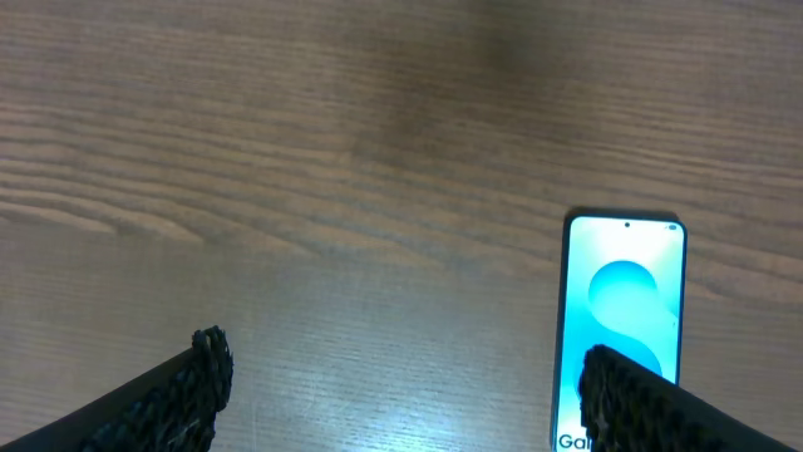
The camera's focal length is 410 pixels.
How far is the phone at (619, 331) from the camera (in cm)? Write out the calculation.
True span ≈ 7.7 cm
Opposite edges: (558, 328), (681, 336)
Apparent span = √((681 - 558)² + (336 - 328)²) = 123 px
Depth = focal length · true span / apparent span = 410 · 7.7 / 123 = 25.7 cm
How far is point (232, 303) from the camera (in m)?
0.270
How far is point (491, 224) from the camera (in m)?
0.268
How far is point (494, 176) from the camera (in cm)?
26.8
